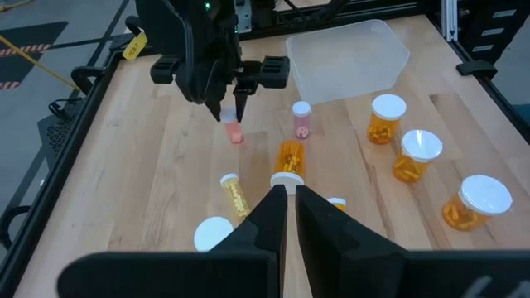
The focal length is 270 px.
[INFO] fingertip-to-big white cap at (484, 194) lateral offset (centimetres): 22 right
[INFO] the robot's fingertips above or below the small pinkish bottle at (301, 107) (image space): below
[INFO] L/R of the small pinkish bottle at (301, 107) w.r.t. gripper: right
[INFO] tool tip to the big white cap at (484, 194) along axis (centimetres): 15
